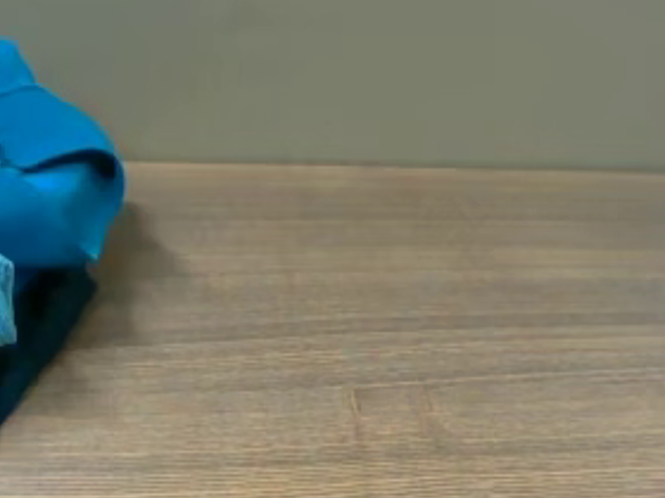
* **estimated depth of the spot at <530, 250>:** 534mm.
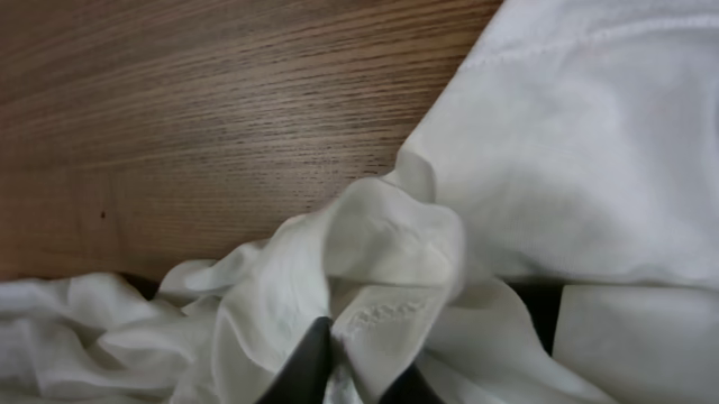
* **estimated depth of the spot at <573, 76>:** 94mm.
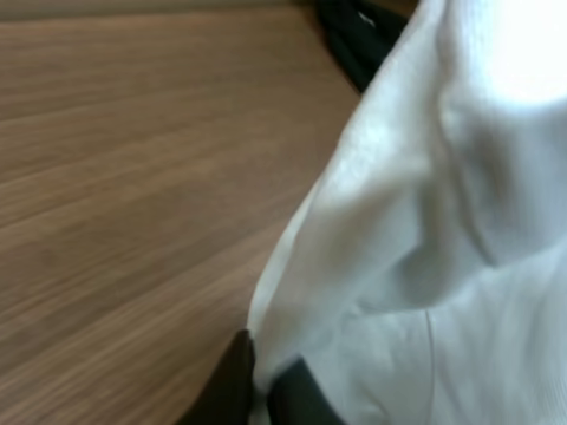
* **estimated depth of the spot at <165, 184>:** 231mm.
